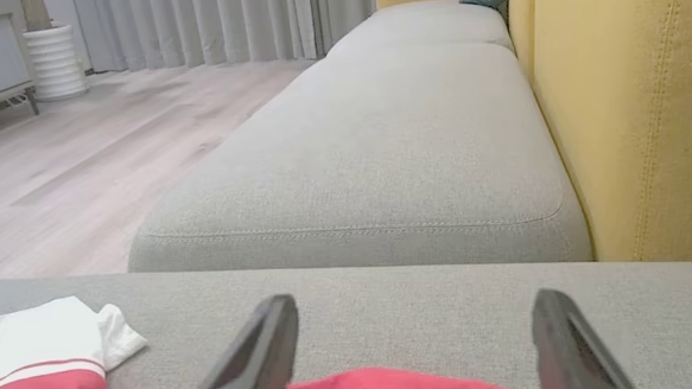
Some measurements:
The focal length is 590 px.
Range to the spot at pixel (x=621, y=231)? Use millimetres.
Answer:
596 mm
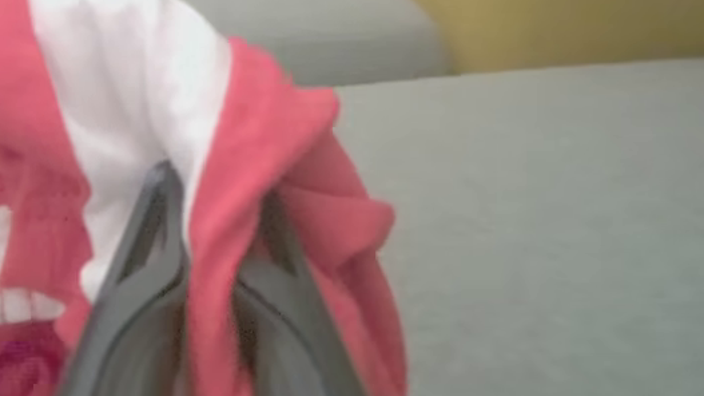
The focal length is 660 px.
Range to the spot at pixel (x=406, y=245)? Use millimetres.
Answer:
330 mm
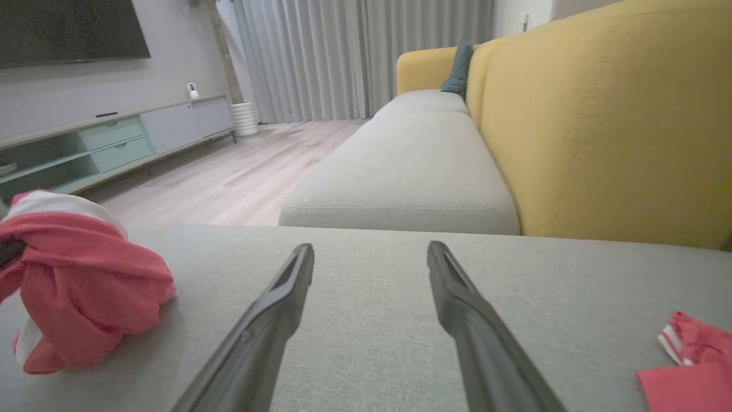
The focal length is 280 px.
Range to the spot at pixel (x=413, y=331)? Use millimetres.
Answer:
272 mm
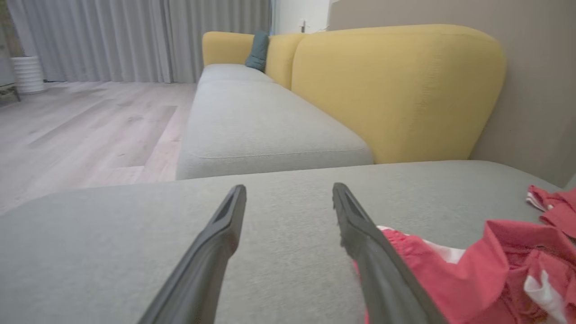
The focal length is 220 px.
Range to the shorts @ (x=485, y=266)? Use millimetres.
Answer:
171 mm
